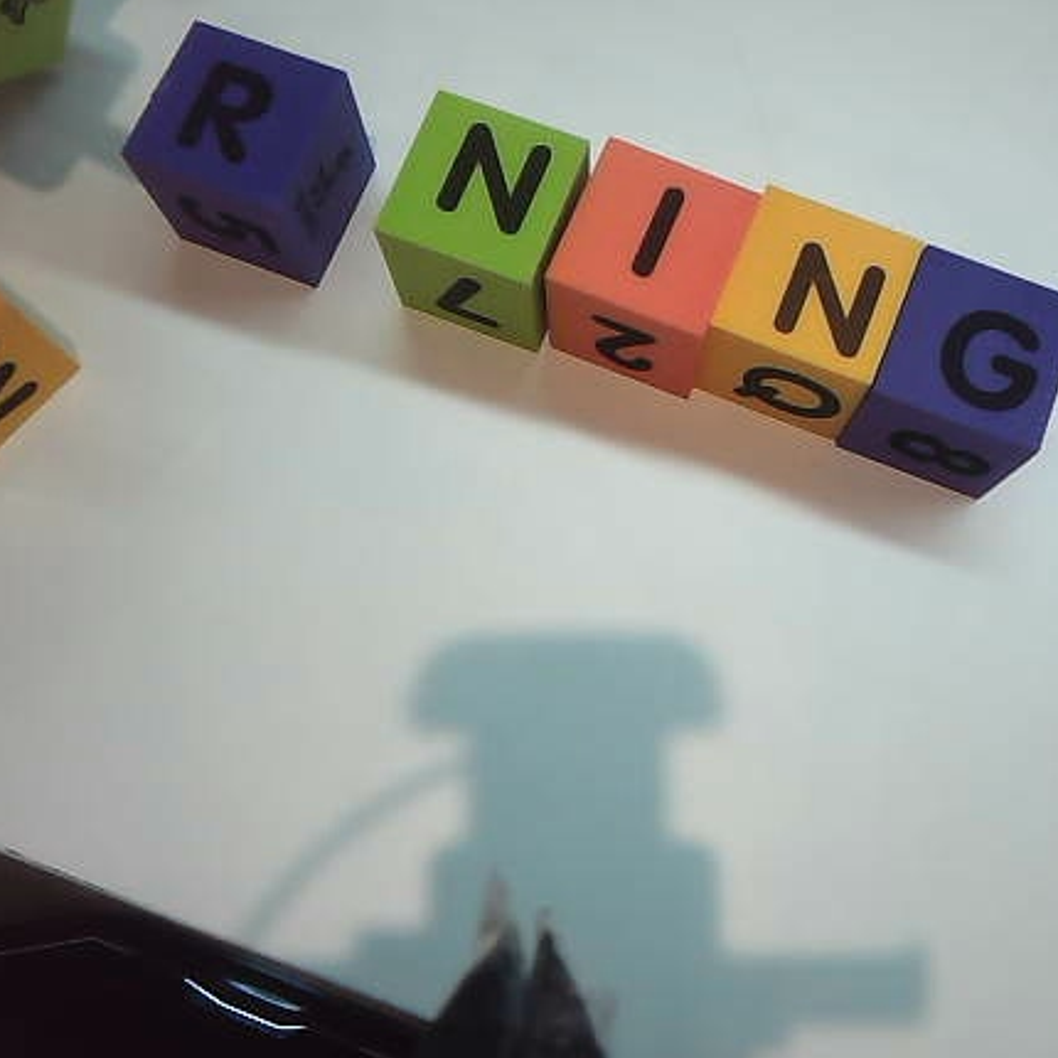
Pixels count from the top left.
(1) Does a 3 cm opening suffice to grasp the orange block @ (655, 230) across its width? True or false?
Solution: False.
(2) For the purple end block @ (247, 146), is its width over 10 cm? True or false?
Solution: False.
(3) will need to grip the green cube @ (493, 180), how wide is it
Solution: 5.1 cm.
